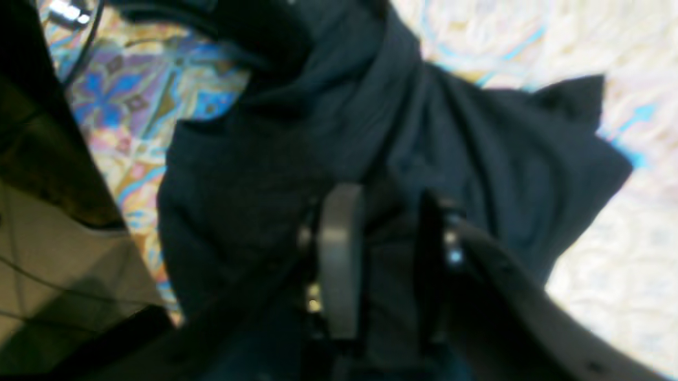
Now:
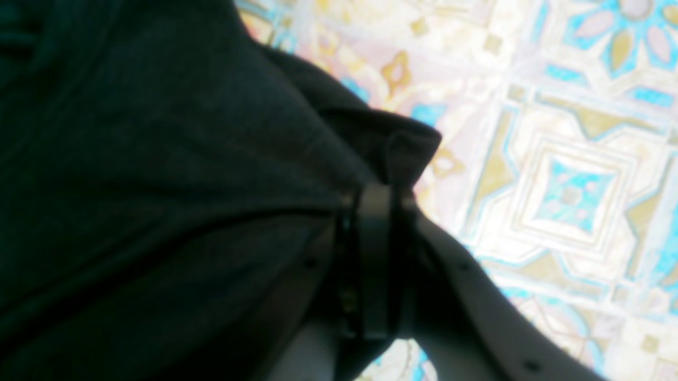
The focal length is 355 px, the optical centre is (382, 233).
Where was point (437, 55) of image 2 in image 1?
[642, 73]
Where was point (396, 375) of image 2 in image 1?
out of view
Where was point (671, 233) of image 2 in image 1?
out of view
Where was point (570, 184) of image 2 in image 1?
out of view
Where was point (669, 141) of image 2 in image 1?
out of view
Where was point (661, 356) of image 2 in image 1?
out of view
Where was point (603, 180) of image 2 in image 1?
out of view
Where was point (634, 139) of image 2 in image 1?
out of view
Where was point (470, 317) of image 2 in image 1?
on the gripper
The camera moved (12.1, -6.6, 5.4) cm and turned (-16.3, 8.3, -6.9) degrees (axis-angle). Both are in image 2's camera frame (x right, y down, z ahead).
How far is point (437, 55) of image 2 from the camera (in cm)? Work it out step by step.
Match in image 1: (642, 73)
Lens distortion: small
With the camera's turn undone = (642, 73) rotated by (16.3, -8.3, 6.9) degrees = (629, -10)
Disparity in x = 629 − 437 = 192 px
Pixels from centre = 629 − 382 = 247 px
Depth = (focal length × move right − pixels from centre × move ahead) ÷ disparity = (355 × 12.1 − 247 × 5.4) ÷ 192 = (4295.5 − 1333.8) ÷ 192 = 2961.7 ÷ 192 = 15.4 cm
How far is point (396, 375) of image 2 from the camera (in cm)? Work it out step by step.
Match in image 1: out of view, so can't triangulate
Depth by eye ≈ 15.7 cm
